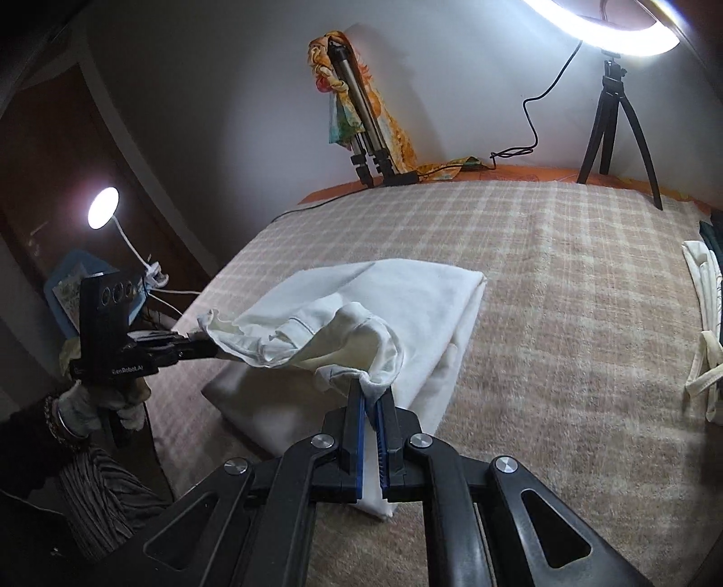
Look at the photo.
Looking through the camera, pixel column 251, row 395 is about 21.5 cm away.
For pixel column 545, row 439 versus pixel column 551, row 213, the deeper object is pixel column 551, row 213.
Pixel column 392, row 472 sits 6.6 cm from the camera.
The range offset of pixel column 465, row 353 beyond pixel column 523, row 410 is 4.6 cm.
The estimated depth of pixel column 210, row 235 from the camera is 142.2 cm.
